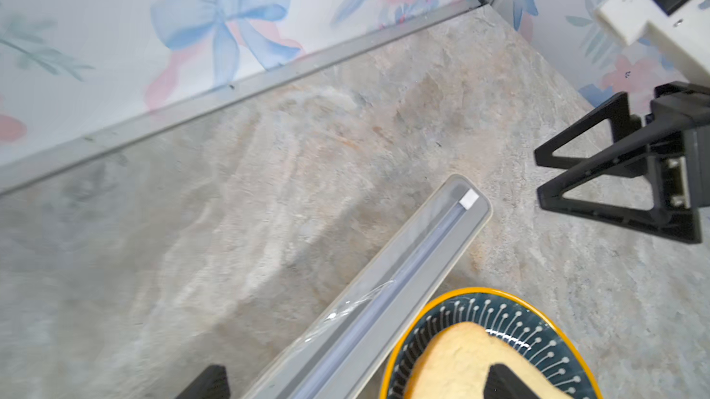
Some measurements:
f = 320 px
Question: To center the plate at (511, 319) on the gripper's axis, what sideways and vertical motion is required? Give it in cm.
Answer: 14.2 cm to the right; 14.6 cm down.

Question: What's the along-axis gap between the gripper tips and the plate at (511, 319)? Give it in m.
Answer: 0.157 m.

